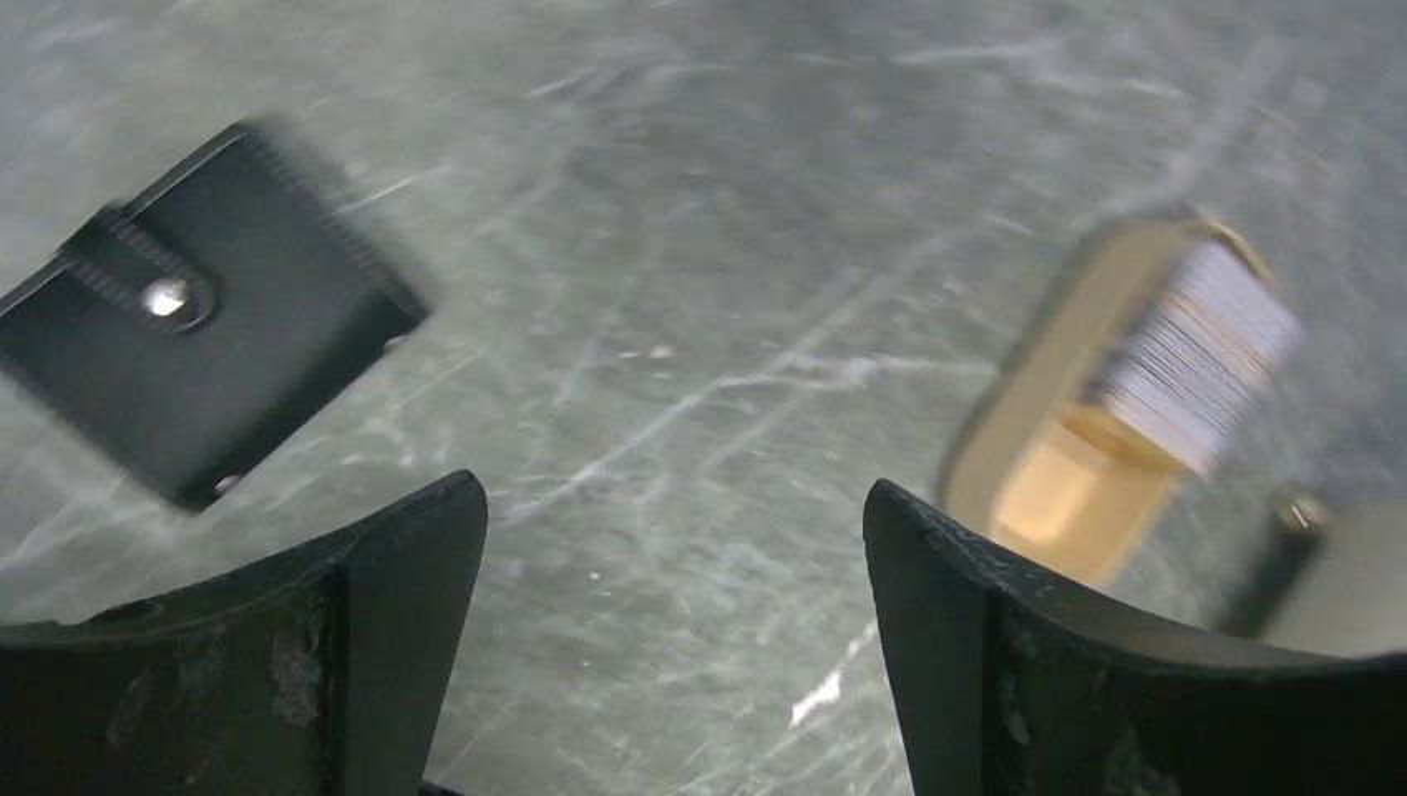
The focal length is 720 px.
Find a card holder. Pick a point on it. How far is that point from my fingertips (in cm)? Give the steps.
Where the fingertips would meet: pixel (672, 486), depth ≈ 14.9 cm
Card holder: pixel (213, 307), depth ≈ 22.0 cm
Forward = object depth − fingertip depth = 22.0 − 14.9 = 7.1 cm
Right of the fingertips ≈ -14.5 cm
Down from the fingertips ≈ -4.7 cm
Straight-line distance = √(forward² + right² + down²) = √(7.1² + (-14.5)² + (-4.7)²) = 16.8 cm
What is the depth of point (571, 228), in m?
0.27
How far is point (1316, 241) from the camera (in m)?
0.41
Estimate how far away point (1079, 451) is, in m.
0.39
